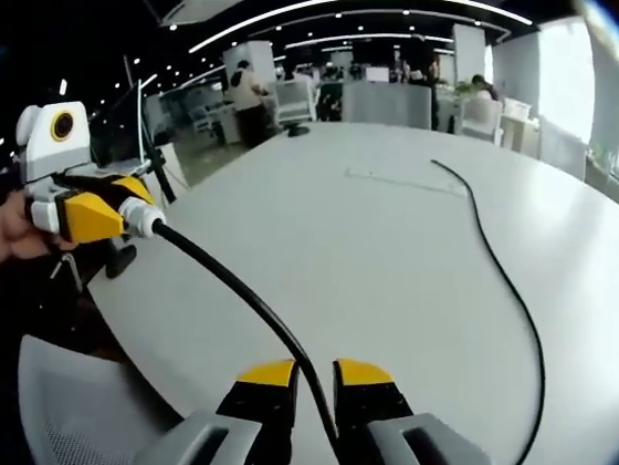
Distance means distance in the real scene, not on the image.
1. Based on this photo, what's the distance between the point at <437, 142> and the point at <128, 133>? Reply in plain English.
About 105.4 centimetres.
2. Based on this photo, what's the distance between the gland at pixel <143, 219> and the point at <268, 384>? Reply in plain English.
About 9.9 centimetres.
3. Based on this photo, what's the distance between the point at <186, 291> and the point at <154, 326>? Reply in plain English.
About 7.9 centimetres.
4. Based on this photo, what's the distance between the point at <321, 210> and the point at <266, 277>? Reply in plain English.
About 18.3 centimetres.
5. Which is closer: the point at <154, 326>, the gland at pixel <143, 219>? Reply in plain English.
The gland at pixel <143, 219> is the nearer one.
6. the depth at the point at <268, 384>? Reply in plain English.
The depth is 7.4 centimetres.
